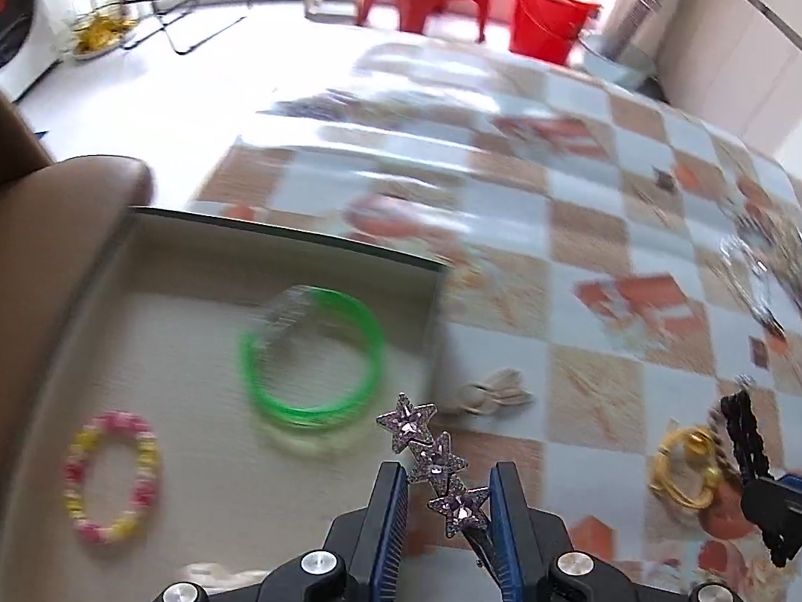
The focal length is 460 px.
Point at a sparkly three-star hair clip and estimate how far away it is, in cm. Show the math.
Location: (437, 466)
Edges: (397, 402), (478, 531)
Apparent span = sqrt((478 - 397)^2 + (531 - 402)^2) = 152 px
Actual span ≈ 4.4 cm
Distance = focal length * actual span / apparent span = 460 * 4.4 / 152 = 13.3 cm
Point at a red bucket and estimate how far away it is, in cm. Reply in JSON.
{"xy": [545, 28], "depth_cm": 130.1}
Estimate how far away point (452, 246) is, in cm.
29.6
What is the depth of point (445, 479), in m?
0.13
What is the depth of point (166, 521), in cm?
19.1
